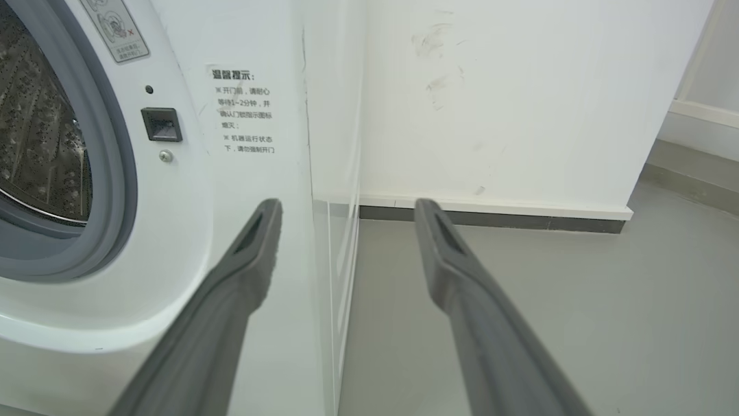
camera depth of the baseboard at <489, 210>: 89.6 cm
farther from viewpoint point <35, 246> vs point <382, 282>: Point <382, 282>
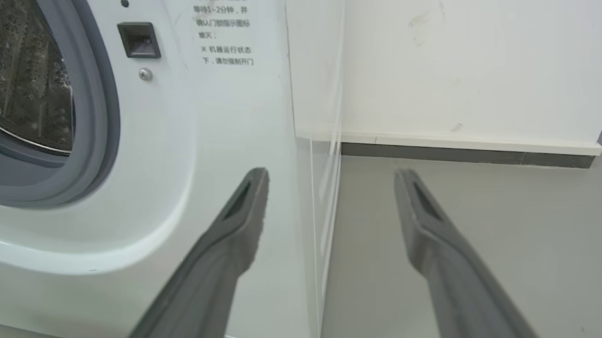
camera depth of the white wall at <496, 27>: 66.0 cm
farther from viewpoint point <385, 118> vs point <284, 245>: Point <385, 118>
